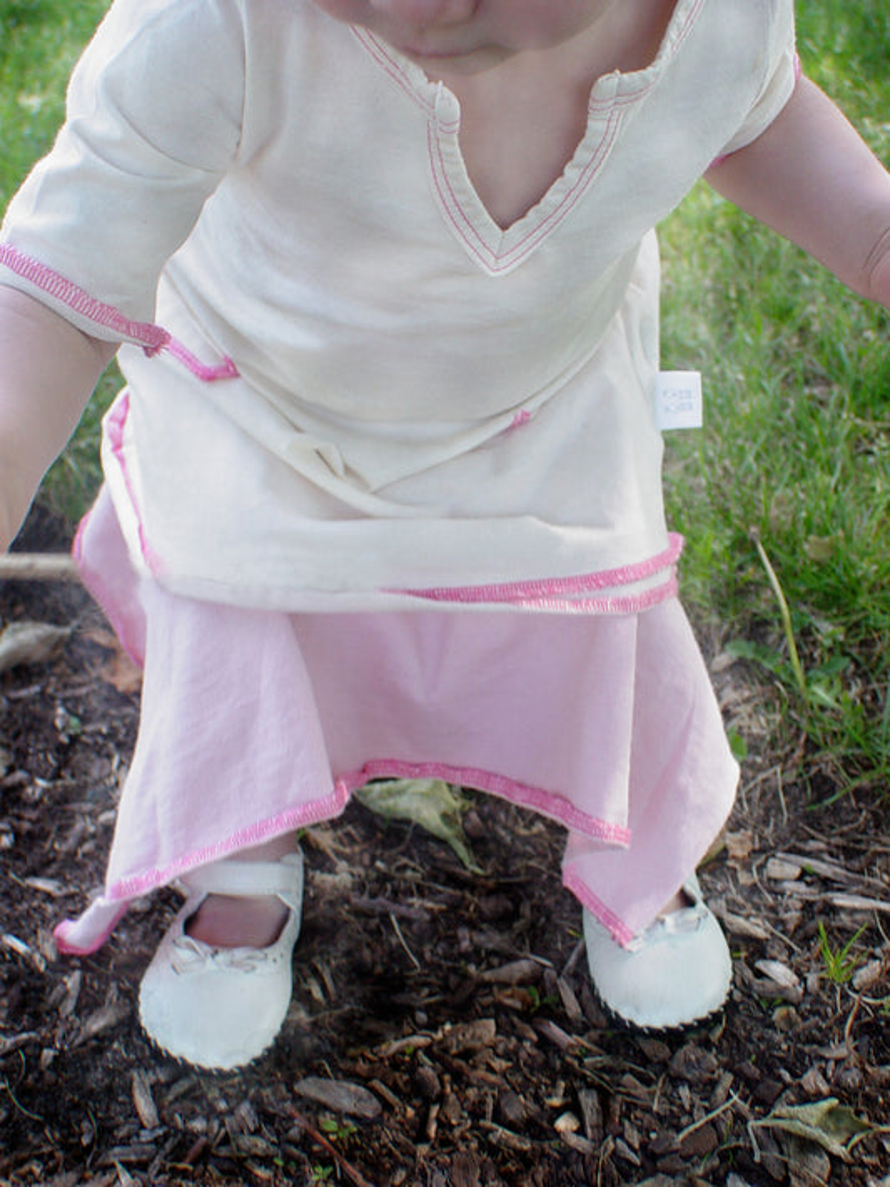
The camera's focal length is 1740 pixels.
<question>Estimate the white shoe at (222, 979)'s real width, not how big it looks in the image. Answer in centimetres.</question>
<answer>5.9</answer>
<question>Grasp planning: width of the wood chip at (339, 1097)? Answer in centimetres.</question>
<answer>1.4</answer>
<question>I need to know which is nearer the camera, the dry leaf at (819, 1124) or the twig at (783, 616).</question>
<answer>dry leaf</answer>
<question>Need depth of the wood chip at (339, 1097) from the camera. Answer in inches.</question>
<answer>28.8</answer>
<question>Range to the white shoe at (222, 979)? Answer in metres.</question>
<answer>0.739</answer>
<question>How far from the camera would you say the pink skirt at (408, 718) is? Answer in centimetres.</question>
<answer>75.1</answer>
